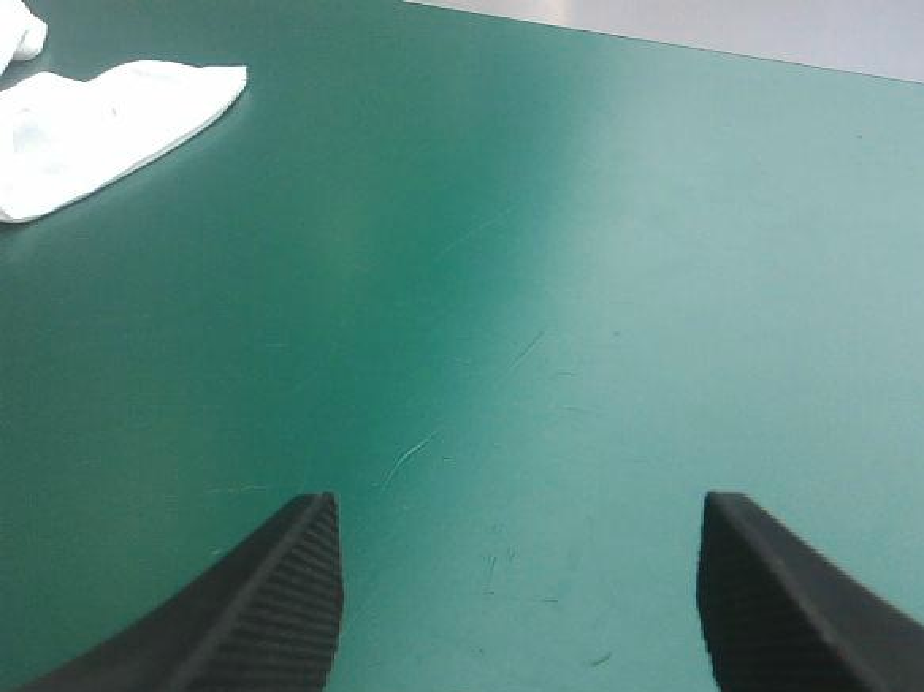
Compute the distance along the gripper's forward axis from the finger tips to the T-shirt near (95, 119). Tell me briefly. Approx. 37.1 cm.
which way to nudge the arm for the T-shirt near (95, 119), left or right
Tell me briefly. Left!
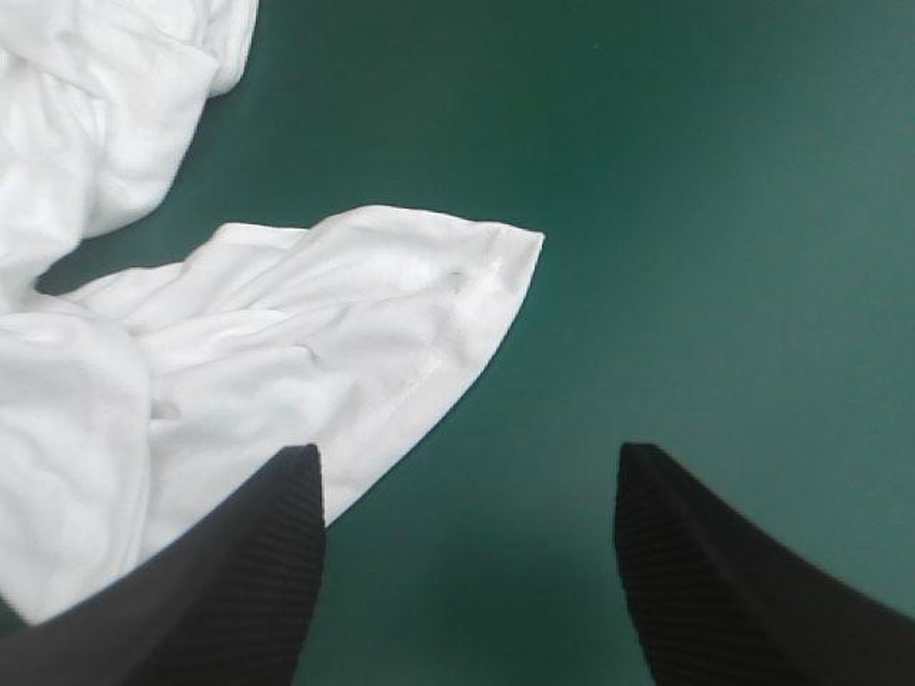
Compute the distance along the gripper's forward axis from the finger tips to the T-shirt near (186, 372). Tell me briefly. Approx. 13.3 cm.
which way to nudge the arm for the T-shirt near (186, 372), left or right
Tell me briefly. Left!
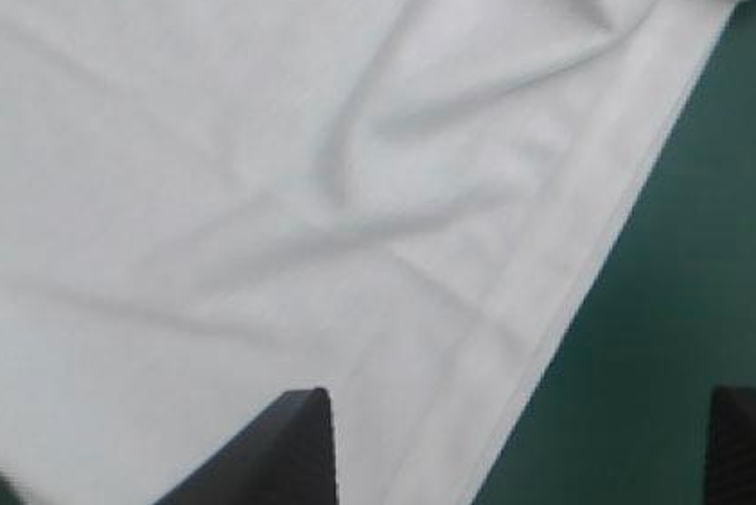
Compute the distance along the gripper's forward axis from the finger tips to the T-shirt near (254, 171). Tell me briefly. Approx. 17.9 cm.
which way to nudge the arm for the T-shirt near (254, 171), left or right
Tell me briefly. Left!
